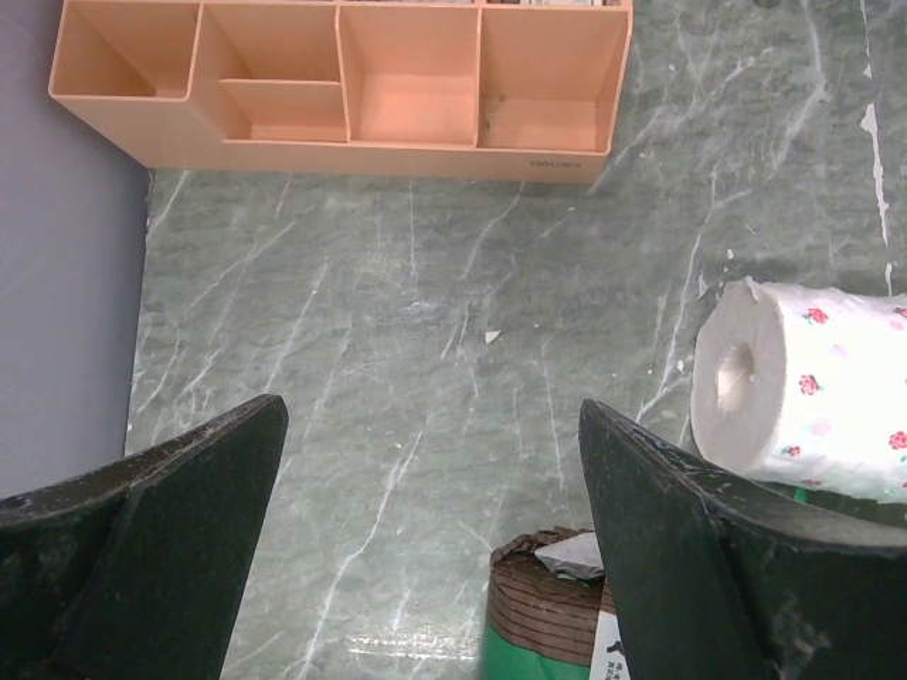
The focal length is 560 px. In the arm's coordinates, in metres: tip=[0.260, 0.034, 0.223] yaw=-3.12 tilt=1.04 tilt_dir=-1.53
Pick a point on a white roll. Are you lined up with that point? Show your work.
White roll: at (798, 404)
Going straight down, the gripper lands at: (471, 429)
Offset right in the image ~ 0.150 m
Offset up in the image ~ 0.009 m
Image right, in the arm's axes = (cos(yaw), sin(yaw)) = (cos(-3.12), sin(-3.12)) = (-1.000, -0.022)
Image up, in the arm's axes = (-sin(yaw), cos(yaw)) = (0.022, -1.000)
Move = offset right * image right + offset up * image up = 0.150 * (-1.000, -0.022) + 0.009 * (0.022, -1.000) = (-0.150, -0.012) m
Target = tip + move = (0.260, 0.034) + (-0.150, -0.012) = (0.110, 0.022) m
Distance to move = sqrt((-0.150)**2 + (-0.012)**2) = 0.150 m
Lined up (within 0.02 m)? 0.150 >= 0.02, so no
